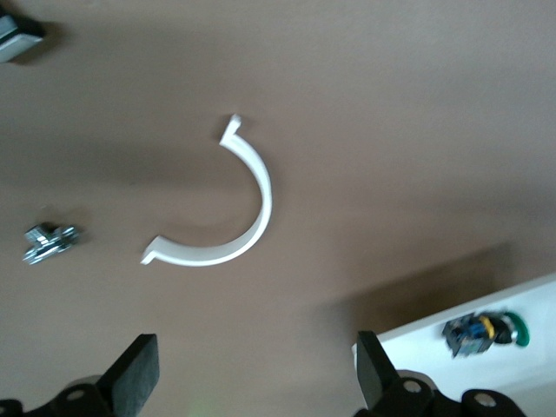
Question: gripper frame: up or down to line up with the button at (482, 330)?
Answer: Down.

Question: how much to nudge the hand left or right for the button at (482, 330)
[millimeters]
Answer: 264 millimeters to the right.

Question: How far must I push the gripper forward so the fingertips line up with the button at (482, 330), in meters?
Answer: 0.248 meters.

